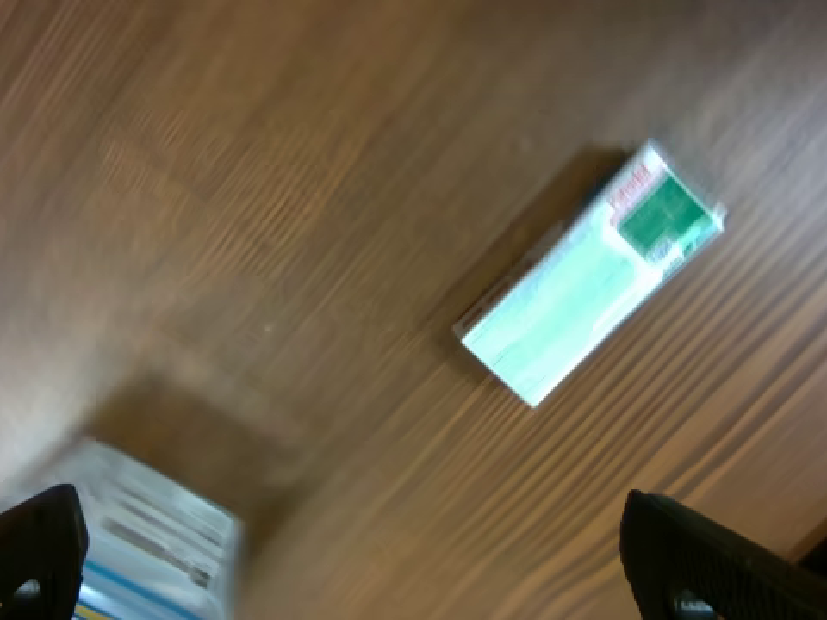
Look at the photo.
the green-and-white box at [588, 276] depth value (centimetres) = 25.3
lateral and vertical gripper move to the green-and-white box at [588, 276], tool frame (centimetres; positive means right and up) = [9.9, -2.1]
